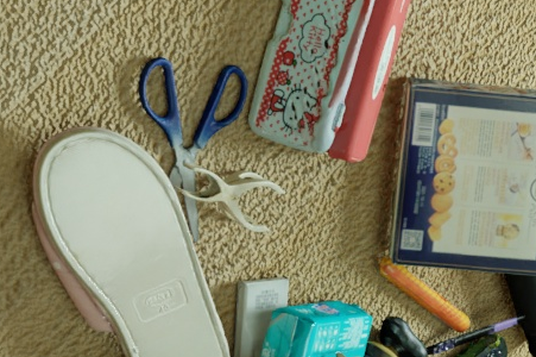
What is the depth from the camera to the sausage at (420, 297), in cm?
115.8
